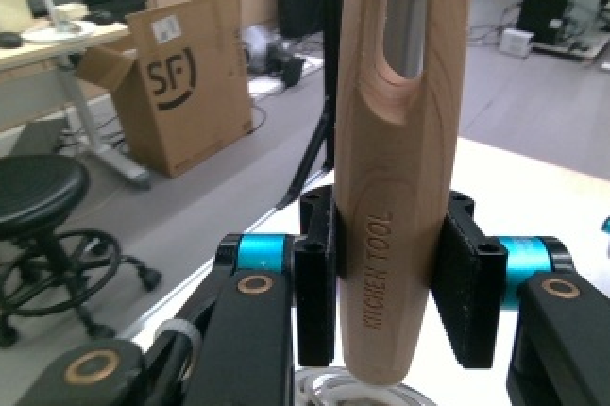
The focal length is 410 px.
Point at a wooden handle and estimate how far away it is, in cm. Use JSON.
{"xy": [397, 110], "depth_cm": 7.7}
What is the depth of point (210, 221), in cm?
154.8
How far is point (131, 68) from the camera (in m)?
1.479
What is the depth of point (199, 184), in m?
1.740
